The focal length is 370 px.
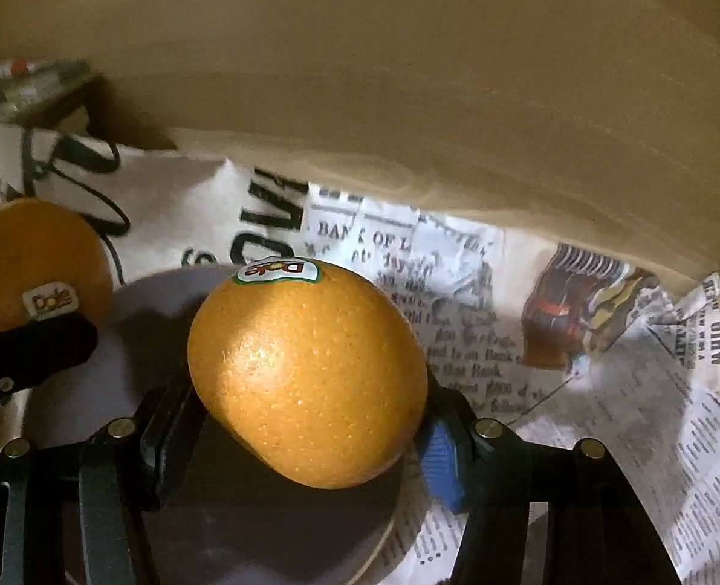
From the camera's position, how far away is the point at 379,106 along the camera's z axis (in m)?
0.190

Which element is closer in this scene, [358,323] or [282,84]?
[358,323]

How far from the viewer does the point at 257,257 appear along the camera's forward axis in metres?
0.233

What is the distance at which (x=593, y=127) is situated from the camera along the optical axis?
0.163 m

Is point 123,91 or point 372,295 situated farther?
point 123,91

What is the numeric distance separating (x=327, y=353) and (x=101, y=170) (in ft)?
0.614

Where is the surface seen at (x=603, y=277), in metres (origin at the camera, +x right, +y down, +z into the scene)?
(0.175, -0.007, 0.225)

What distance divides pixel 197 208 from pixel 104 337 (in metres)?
0.098

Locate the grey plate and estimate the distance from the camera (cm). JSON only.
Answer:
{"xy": [252, 577], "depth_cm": 11.6}

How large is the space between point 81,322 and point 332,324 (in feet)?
0.283

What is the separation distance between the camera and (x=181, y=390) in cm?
8.6

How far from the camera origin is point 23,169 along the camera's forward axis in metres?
0.140

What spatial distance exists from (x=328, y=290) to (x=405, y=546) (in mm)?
135

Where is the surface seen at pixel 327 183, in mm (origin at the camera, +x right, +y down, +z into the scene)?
(-21, -72, 238)

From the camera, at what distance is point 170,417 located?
75 millimetres

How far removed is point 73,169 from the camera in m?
0.157

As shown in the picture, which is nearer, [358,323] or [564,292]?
[358,323]

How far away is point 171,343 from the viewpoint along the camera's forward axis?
0.597ft
